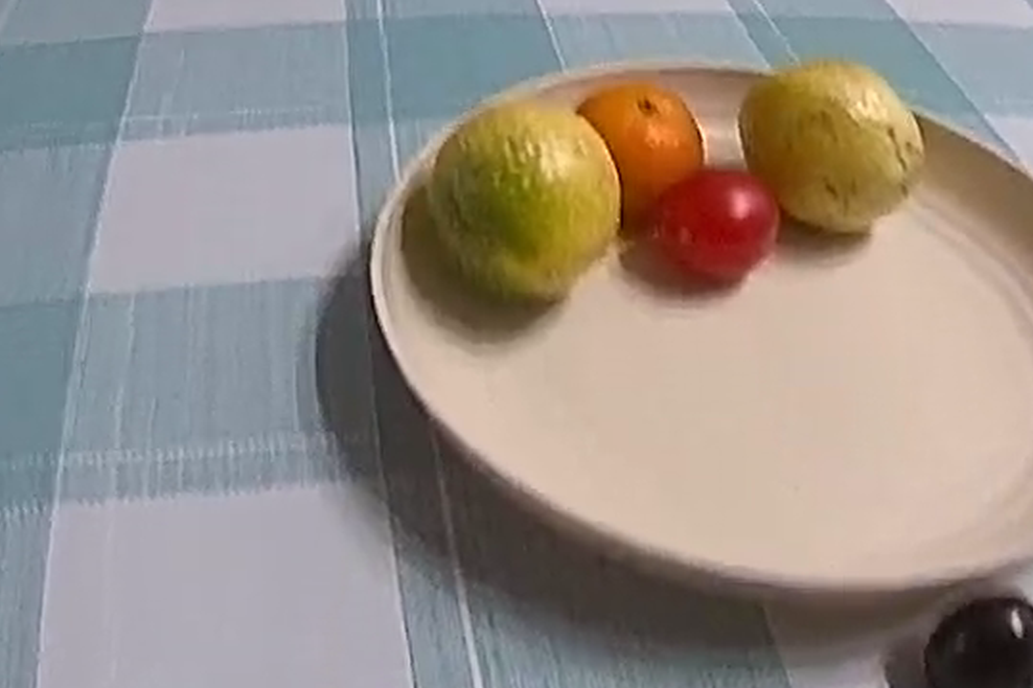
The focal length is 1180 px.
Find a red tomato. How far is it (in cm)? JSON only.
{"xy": [715, 225], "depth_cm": 29.5}
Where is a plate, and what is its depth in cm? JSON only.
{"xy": [928, 397], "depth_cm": 29.2}
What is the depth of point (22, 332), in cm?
26.6
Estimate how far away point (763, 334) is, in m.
0.300
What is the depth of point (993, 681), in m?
0.219
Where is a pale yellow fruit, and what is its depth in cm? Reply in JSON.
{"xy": [832, 138], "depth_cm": 30.4}
